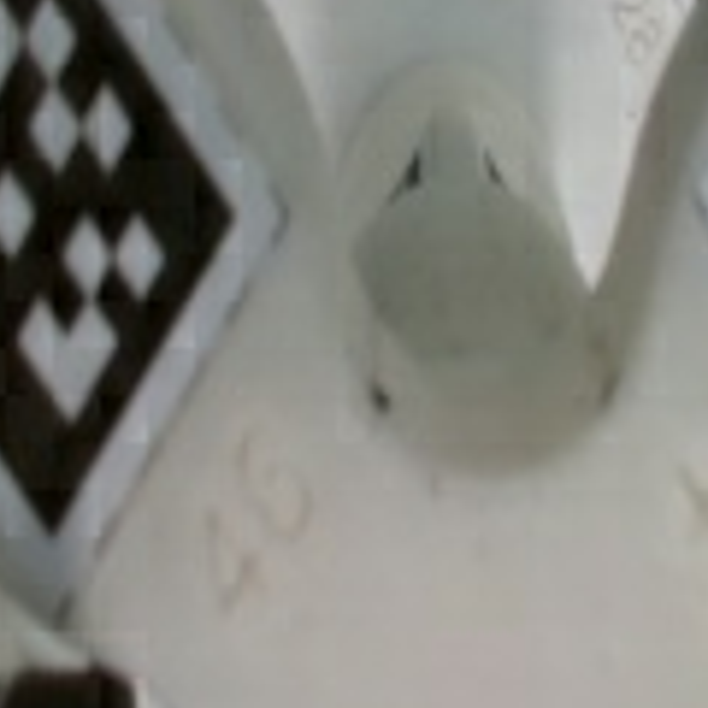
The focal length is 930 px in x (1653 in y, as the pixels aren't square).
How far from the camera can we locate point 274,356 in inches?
2.86

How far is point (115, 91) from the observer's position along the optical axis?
0.069m

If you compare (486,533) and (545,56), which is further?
(545,56)

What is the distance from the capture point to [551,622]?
0.075 metres

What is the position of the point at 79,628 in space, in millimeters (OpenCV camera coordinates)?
(-21, 12, 77)

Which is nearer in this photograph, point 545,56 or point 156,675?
point 156,675

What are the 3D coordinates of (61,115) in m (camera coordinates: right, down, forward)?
(-0.021, -0.010, 0.070)

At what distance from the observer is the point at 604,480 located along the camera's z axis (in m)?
0.072

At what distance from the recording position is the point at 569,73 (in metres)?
0.163

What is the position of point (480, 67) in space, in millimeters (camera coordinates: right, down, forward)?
(22, -29, 163)

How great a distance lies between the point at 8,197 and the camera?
0.072 metres

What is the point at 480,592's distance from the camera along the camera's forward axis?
2.97 inches

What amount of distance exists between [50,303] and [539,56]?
110 millimetres

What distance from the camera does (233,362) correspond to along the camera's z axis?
73 mm

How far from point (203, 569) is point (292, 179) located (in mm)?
19

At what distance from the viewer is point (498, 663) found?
7.7 cm

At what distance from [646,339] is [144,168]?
0.125 ft

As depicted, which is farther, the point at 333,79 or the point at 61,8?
the point at 333,79
